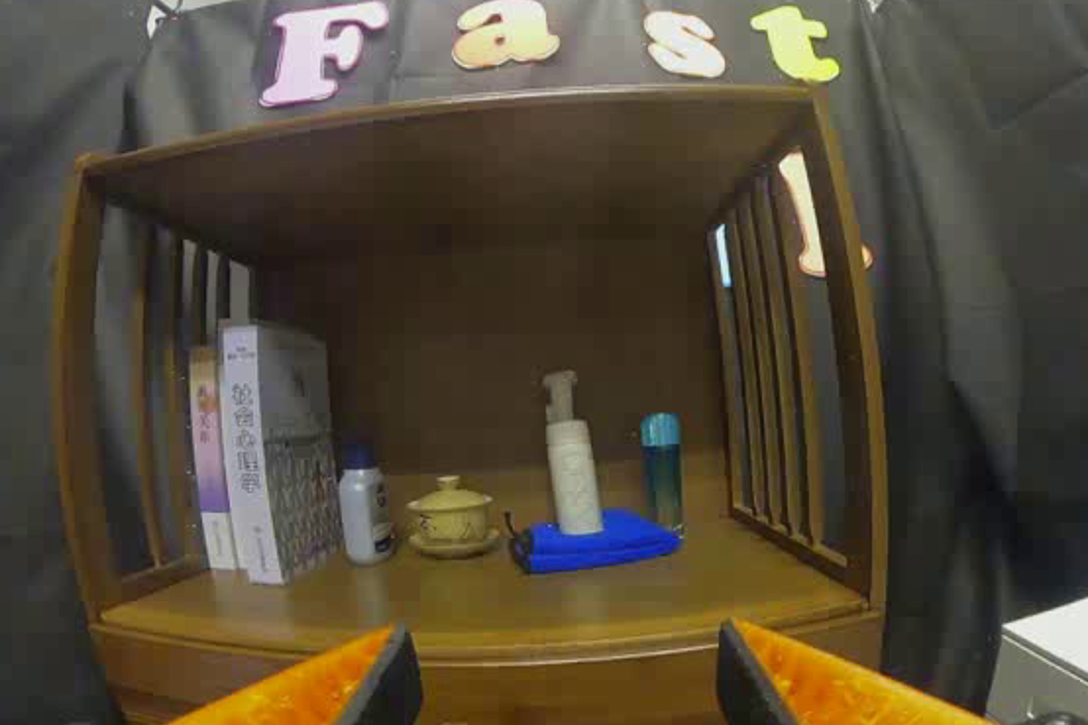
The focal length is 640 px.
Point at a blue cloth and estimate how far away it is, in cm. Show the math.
Position in the image: (629, 543)
Opposite edges: (530, 547), (664, 528)
Span in pixels = sqrt((664 - 530)**2 + (547 - 528)**2) = 135 px
Physical span ~ 11.9 cm
Depth = focal length * physical span / span in pixels = 640 * 11.9 / 135 = 56.4 cm
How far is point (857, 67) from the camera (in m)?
1.22
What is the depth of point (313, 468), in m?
0.57
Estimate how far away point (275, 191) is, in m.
0.48
